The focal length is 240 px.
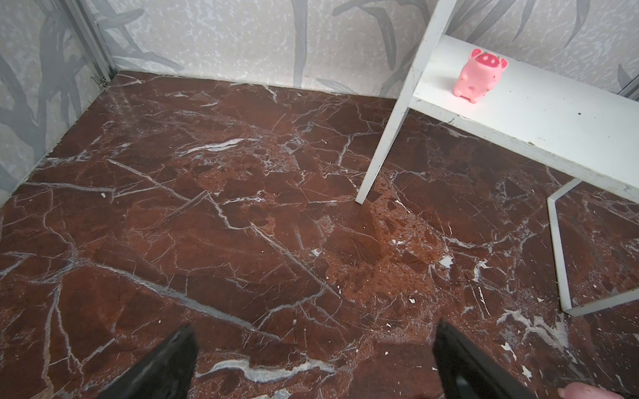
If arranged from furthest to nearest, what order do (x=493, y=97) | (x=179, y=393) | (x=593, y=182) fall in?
(x=493, y=97), (x=593, y=182), (x=179, y=393)

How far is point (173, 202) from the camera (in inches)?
12.41

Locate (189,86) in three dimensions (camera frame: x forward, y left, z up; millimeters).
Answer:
(468, 254, 207)

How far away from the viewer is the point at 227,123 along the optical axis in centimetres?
42.3

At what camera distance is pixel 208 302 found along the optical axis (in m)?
0.25

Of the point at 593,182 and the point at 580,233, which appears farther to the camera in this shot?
the point at 580,233

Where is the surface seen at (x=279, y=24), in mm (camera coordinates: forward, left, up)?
(468, 78, 317)

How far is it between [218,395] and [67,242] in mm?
233

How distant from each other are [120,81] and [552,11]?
2.775 feet

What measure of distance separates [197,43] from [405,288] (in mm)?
556

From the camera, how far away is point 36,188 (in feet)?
0.97

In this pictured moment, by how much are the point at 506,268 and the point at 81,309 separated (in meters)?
0.49

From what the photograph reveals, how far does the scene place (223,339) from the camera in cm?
23.5

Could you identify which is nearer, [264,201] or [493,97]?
[493,97]

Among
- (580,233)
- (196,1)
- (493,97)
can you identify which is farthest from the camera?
(196,1)

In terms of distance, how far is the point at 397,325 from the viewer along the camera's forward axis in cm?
26.7

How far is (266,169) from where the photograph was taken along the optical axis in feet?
1.22

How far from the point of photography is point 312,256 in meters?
0.30

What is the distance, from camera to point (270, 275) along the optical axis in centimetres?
27.8

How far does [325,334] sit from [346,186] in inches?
7.80

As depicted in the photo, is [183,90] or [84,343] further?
[183,90]

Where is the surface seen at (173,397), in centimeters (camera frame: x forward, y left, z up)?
(8.1, 5.0, -6.3)

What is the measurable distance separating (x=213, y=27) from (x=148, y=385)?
1.823 feet
